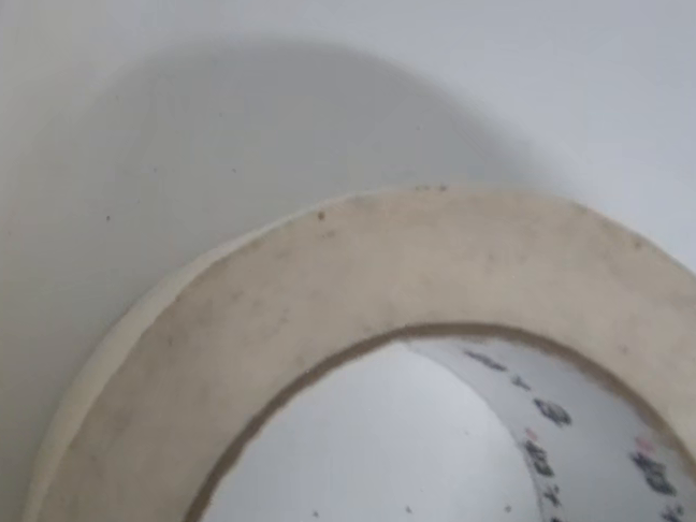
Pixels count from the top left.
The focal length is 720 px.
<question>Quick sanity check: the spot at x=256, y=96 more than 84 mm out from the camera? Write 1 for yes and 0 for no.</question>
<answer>1</answer>
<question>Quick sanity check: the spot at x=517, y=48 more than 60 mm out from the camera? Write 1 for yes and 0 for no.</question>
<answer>1</answer>
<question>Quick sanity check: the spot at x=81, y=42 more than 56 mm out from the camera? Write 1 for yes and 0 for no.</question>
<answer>1</answer>
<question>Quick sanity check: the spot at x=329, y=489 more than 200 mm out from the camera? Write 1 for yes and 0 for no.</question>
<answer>0</answer>
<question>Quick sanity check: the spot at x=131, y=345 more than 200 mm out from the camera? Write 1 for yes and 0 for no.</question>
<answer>0</answer>
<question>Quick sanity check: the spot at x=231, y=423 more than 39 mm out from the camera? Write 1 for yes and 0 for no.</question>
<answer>1</answer>
